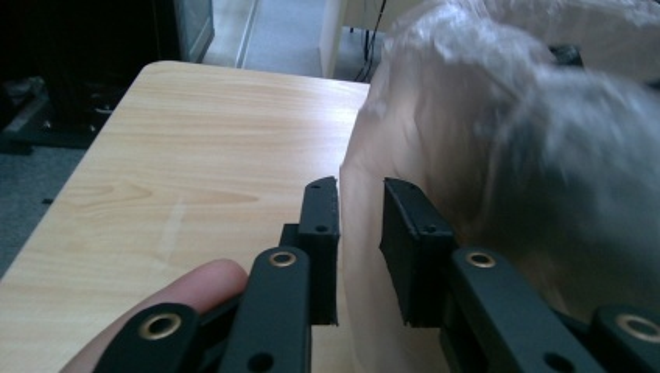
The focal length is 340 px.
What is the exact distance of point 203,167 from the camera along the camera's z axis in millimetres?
256

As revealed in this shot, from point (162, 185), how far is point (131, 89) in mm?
134

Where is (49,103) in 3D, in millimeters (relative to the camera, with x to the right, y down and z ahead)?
(-988, -294, 1177)

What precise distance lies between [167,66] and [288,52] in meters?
1.649

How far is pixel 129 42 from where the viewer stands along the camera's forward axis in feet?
3.470

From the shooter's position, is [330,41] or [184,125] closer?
[184,125]

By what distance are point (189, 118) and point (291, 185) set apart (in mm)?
117

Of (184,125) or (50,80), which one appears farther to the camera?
(50,80)

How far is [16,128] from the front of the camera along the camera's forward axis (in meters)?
1.095

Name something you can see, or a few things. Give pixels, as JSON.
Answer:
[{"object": "clear plastic bag", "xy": [498, 132]}]

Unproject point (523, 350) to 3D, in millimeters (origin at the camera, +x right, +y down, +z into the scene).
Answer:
(28, 24, 49)

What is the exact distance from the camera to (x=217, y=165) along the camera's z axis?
0.852ft

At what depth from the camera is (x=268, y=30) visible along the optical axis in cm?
203.2

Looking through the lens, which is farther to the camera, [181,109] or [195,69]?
[195,69]

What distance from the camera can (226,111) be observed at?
313 mm

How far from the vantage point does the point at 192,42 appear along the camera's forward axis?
4.468 ft

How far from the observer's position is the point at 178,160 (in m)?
0.256
